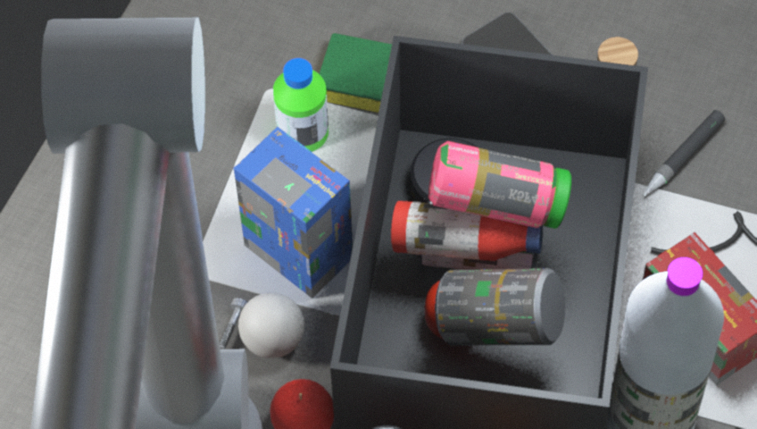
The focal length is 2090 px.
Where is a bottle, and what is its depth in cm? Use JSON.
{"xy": [459, 233], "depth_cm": 207.2}
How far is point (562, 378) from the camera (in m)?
2.115
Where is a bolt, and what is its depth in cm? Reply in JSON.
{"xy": [234, 319], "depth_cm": 214.4}
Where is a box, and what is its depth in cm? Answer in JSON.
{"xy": [295, 212], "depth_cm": 203.7}
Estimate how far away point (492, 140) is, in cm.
225.6
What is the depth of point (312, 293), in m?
2.159
